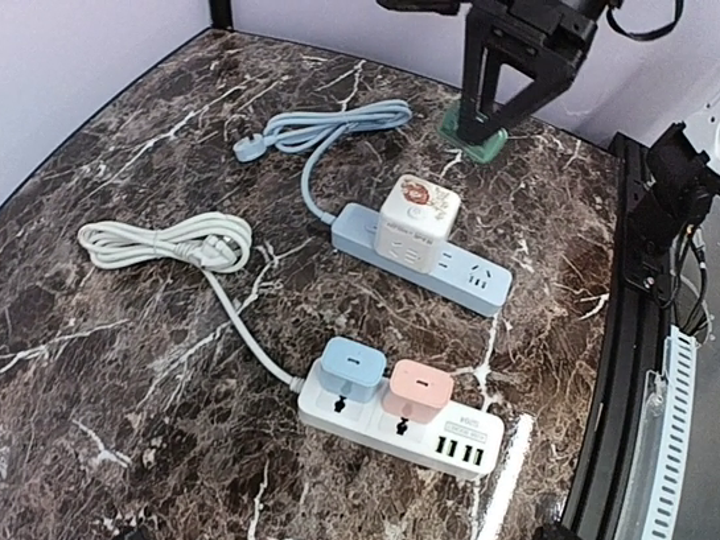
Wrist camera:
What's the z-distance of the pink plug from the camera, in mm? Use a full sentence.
Looking through the camera, the pink plug is about 297 millimeters away.
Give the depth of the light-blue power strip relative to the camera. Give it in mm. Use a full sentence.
Relative to the camera, the light-blue power strip sits at a depth of 393 millimeters.
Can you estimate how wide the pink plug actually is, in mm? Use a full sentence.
The real-world width of the pink plug is close to 42 millimeters.
